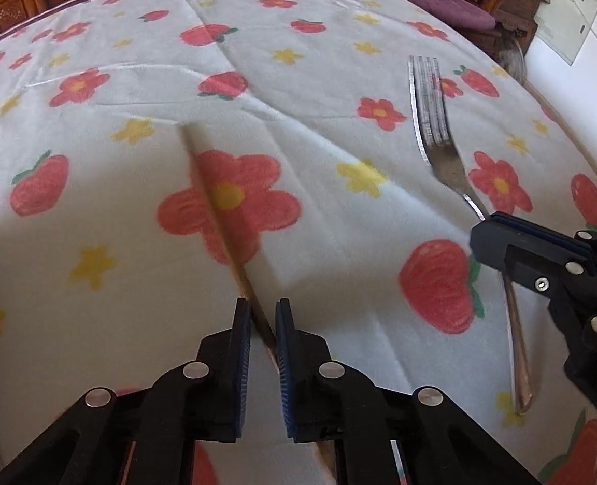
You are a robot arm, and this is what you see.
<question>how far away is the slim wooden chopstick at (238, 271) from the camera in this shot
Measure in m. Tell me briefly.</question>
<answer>The camera is 0.139 meters from the slim wooden chopstick at (238, 271).</answer>
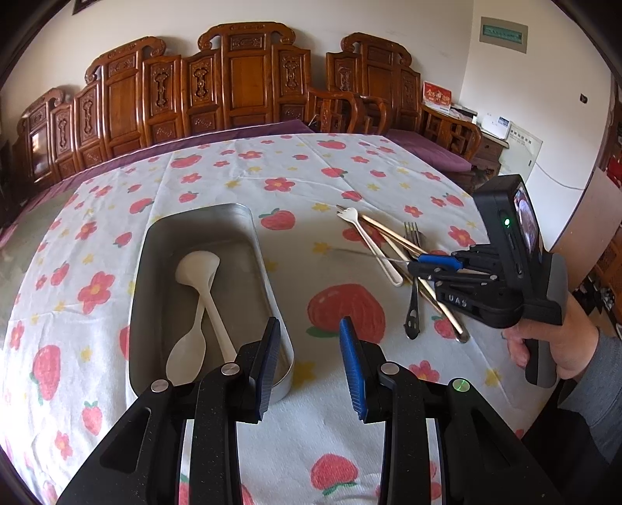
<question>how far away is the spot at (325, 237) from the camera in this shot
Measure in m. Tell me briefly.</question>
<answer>The camera is 0.314 meters from the spot at (325, 237).</answer>
